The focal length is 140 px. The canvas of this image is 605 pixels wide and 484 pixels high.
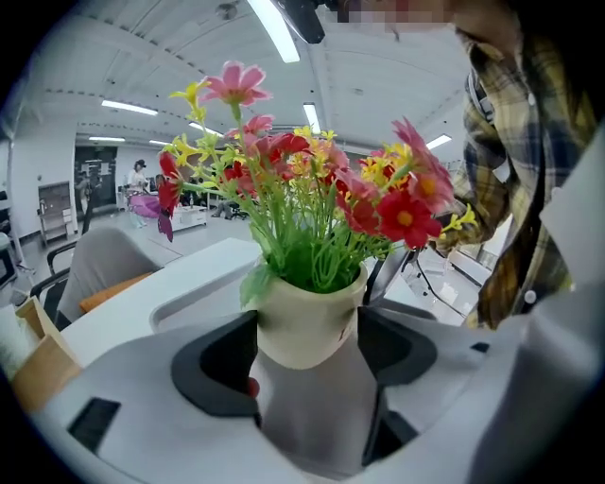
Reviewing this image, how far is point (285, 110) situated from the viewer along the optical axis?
2631 millimetres

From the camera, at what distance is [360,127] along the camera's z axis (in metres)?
2.890
